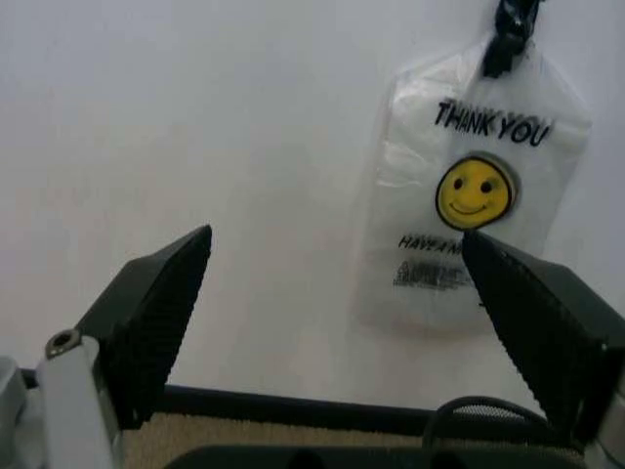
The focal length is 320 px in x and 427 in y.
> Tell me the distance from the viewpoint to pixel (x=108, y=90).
About 17.4 inches
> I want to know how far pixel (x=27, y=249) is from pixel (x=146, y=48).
About 12.9 inches
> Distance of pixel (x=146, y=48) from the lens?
About 16.8 inches
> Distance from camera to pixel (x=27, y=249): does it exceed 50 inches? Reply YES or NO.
NO
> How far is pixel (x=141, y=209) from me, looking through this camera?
About 19.6 inches
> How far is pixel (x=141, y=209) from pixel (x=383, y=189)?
About 14.8 inches
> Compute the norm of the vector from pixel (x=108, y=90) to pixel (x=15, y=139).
About 6.1 inches
